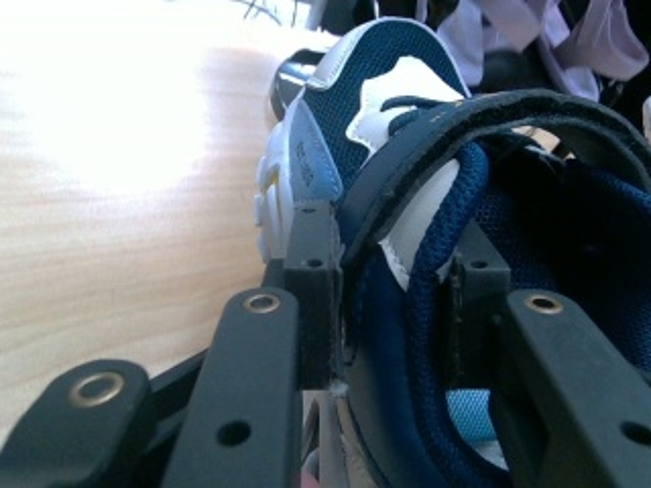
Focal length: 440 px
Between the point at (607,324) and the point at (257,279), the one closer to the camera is the point at (607,324).
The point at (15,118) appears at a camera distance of 0.265 m.
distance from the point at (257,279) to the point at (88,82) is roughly 0.196 m
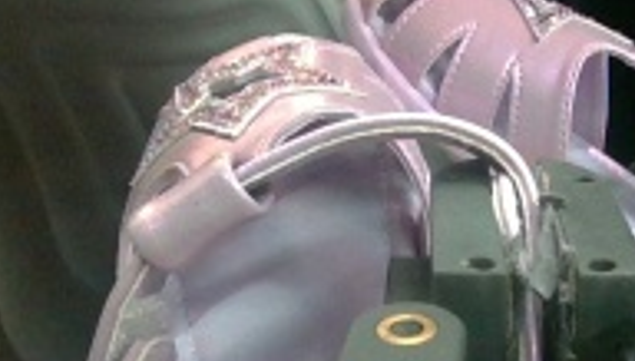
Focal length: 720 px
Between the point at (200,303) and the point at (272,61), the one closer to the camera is the point at (200,303).
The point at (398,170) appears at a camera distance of 0.136 m.
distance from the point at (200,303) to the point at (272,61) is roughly 0.057 m
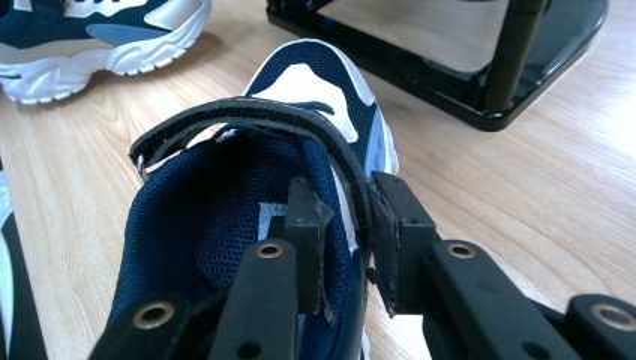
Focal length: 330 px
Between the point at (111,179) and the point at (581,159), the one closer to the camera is the point at (581,159).
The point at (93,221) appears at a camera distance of 0.231 m.
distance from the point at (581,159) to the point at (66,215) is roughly 0.346 m
